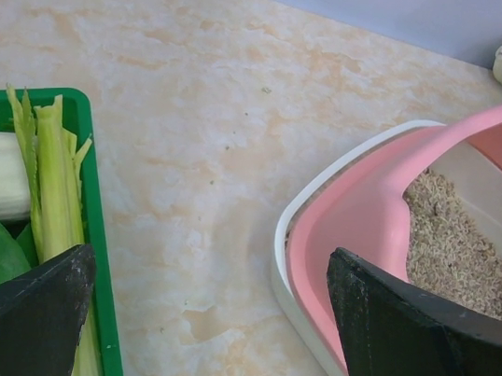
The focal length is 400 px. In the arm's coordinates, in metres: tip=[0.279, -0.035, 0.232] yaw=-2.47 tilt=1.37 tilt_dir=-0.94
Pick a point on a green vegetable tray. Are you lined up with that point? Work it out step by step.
Green vegetable tray: at (96, 215)
Going straight down, the gripper lands at: (152, 348)
Offset right in the image ≈ -0.055 m
Offset up in the image ≈ 0.087 m
Image right, in the arm's axes = (cos(yaw), sin(yaw)) = (cos(-2.47), sin(-2.47)) = (-0.783, -0.622)
Image up, in the arm's axes = (-sin(yaw), cos(yaw)) = (0.622, -0.783)
Move = offset right * image right + offset up * image up = -0.055 * (-0.783, -0.622) + 0.087 * (0.622, -0.783) = (0.097, -0.034) m
Target = tip + move = (0.279, -0.035) + (0.097, -0.034) = (0.376, -0.069) m
Distance to move = sqrt(0.097^2 + (-0.034)^2) = 0.103 m
Lined up (within 0.02 m)? 0.103 >= 0.02, so no
